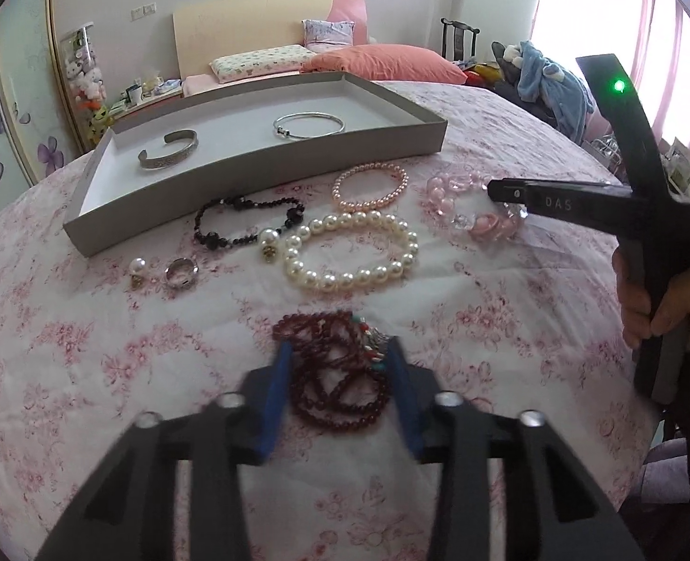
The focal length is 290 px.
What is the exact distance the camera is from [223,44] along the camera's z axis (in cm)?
134.3

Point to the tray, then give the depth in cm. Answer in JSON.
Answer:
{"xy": [257, 166], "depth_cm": 17.6}

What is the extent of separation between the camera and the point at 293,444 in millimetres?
103

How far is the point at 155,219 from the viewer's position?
16.3 centimetres

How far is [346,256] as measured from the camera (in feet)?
0.539

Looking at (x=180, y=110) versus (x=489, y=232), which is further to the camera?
(x=180, y=110)

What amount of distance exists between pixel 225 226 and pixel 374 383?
13.1 cm

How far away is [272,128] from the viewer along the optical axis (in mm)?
261

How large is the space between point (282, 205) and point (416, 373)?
142 mm

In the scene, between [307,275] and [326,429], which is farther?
[307,275]

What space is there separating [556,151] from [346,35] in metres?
2.120

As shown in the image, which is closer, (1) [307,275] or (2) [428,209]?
(1) [307,275]

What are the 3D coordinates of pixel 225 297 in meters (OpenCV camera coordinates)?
(-0.062, 0.009, 0.142)

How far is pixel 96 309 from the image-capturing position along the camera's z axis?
127mm

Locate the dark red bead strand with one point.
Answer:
(337,369)

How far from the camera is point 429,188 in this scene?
21.2 centimetres

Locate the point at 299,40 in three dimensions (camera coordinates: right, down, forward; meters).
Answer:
(-0.329, -1.771, 1.573)

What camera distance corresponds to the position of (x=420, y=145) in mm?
232

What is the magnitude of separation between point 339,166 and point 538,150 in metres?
0.311
